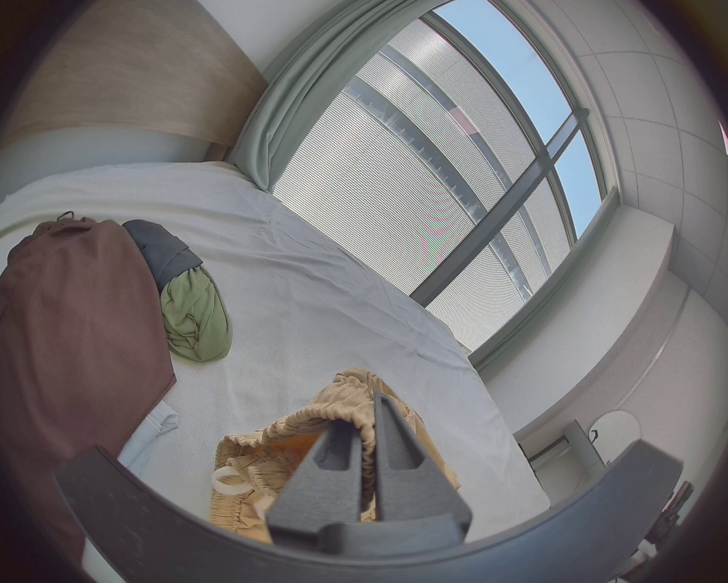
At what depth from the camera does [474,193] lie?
121.8cm

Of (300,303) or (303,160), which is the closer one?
(300,303)

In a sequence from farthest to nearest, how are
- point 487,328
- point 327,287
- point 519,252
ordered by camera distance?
point 487,328 → point 519,252 → point 327,287

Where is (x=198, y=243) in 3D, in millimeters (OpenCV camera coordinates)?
(-341, -100, 323)

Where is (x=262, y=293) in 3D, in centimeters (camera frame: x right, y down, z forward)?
(-21.1, 0.2, 38.1)

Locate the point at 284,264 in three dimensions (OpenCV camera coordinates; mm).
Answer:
(-221, -77, 524)

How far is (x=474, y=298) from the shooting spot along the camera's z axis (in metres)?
1.550

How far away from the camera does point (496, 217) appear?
1229 mm

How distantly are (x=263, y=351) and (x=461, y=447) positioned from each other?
0.553 metres

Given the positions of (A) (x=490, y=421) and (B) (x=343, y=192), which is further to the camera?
(B) (x=343, y=192)

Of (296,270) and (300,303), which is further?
(296,270)

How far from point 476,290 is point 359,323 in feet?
4.367

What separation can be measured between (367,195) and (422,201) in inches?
14.62

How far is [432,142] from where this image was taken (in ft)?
3.295

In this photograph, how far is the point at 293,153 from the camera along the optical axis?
86.3 cm

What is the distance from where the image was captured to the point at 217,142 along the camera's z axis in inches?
25.45

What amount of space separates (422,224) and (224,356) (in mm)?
1338

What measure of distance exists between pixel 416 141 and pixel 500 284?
52.67 inches

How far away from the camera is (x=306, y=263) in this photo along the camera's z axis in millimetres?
632

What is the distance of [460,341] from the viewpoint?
5.866ft

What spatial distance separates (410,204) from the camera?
1.200 m

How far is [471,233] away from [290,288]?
4.644 ft

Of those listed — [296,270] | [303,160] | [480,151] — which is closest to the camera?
[296,270]
